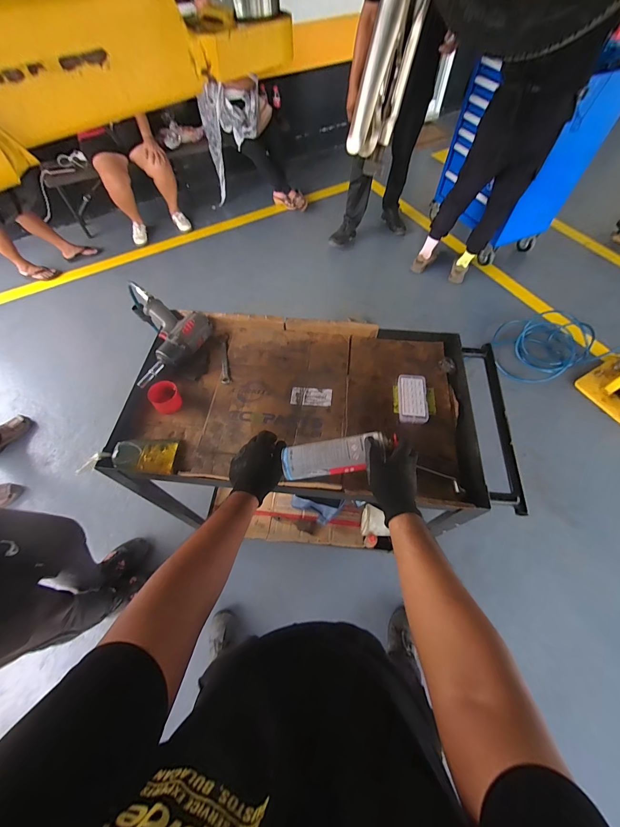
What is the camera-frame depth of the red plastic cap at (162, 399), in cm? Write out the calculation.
Edges: (147, 397), (181, 397)
Physical span parallel to the image plane ≈ 8.3 cm
Span in pixels = 181 - 147 = 34 px
Focal length ≈ 320 px
Distance from the camera = focal length · physical span / span in pixels = 320 · 8.3 / 34 = 78.1 cm
